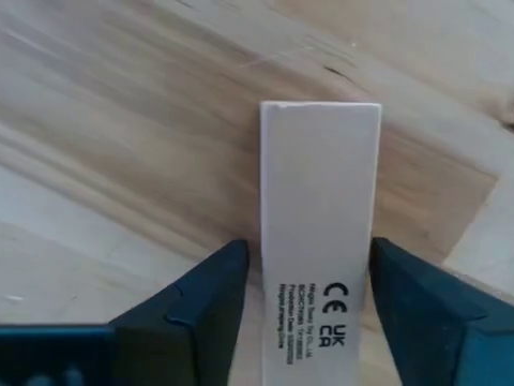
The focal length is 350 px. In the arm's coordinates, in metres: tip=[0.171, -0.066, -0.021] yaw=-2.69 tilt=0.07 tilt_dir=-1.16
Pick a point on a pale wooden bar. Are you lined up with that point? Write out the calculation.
Pale wooden bar: at (320, 183)
Where the gripper would land: (309, 253)
Offset right in the picture: about 0.001 m
Offset up in the picture: about 0.026 m
Picture right, in the arm's axes = (cos(yaw), sin(yaw)) = (cos(-2.69), sin(-2.69)) = (-0.900, -0.436)
Picture up, in the arm's axes = (-sin(yaw), cos(yaw)) = (0.436, -0.900)
Move = offset right * picture right + offset up * picture up = 0.001 * (-0.900, -0.436) + 0.026 * (0.436, -0.900) = (0.010, -0.024) m
Goal = tip + move = (0.171, -0.066) + (0.010, -0.024) = (0.181, -0.090) m
Distance to move = sqrt(0.010^2 + (-0.024)^2) = 0.026 m
Lined up (within 0.02 m)? 0.026 >= 0.02, so no
